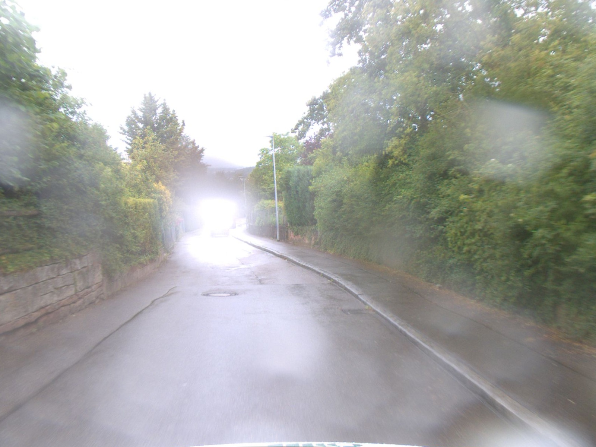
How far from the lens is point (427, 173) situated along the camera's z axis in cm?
1114

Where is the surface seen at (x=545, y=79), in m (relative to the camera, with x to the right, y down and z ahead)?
(3.21, -1.78, 7.89)

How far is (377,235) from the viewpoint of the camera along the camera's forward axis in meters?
17.0

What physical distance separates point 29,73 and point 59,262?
2.78 metres

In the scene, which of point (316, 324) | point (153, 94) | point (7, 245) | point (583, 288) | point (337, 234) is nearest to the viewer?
point (583, 288)

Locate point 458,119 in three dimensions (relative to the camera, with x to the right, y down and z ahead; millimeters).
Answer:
(3152, -1948, 11868)

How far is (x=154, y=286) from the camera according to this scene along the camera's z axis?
1471cm

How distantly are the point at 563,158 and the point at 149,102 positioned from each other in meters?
77.4

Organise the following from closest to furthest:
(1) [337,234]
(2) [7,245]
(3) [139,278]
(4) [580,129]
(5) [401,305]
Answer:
(4) [580,129] < (2) [7,245] < (5) [401,305] < (3) [139,278] < (1) [337,234]

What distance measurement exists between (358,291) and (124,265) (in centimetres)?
495

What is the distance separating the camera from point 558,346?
6497mm

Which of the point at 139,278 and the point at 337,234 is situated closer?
the point at 139,278

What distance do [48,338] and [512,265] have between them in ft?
20.2

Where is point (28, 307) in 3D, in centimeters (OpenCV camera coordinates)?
(-357, 105, 787)

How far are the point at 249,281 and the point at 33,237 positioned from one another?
7332mm

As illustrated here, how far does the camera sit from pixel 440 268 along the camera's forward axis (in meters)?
11.8

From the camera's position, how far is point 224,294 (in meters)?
12.8

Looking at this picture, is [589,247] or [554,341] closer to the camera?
[589,247]

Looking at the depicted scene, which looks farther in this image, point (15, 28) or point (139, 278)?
point (139, 278)

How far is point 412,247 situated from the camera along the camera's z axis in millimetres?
14045

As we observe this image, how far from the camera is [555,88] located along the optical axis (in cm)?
783

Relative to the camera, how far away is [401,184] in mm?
13685

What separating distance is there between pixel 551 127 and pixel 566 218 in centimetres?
141
